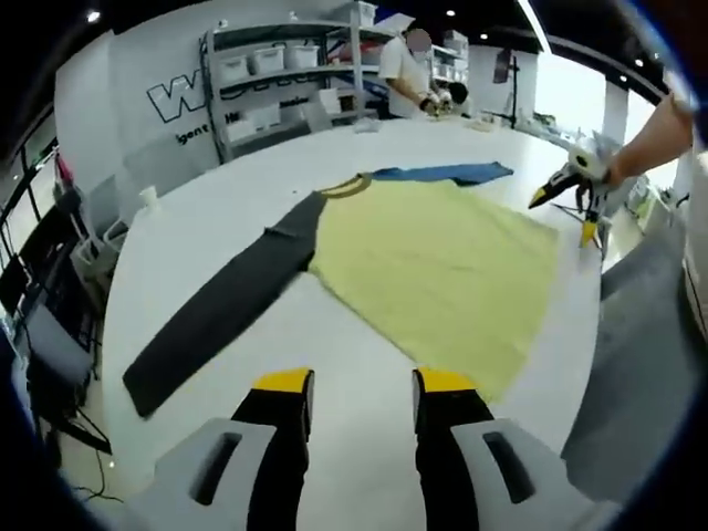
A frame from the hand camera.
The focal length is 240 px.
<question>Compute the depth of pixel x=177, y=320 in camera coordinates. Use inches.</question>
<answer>9.2 inches.</answer>
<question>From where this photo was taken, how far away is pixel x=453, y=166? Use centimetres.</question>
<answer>56.4 centimetres.</answer>
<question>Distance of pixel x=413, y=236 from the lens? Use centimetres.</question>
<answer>33.1 centimetres.</answer>
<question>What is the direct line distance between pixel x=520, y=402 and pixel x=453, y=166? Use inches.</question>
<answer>22.9 inches.</answer>
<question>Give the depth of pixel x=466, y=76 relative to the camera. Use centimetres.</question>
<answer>313.6 centimetres.</answer>
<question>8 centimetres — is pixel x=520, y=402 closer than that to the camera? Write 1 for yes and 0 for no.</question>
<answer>0</answer>
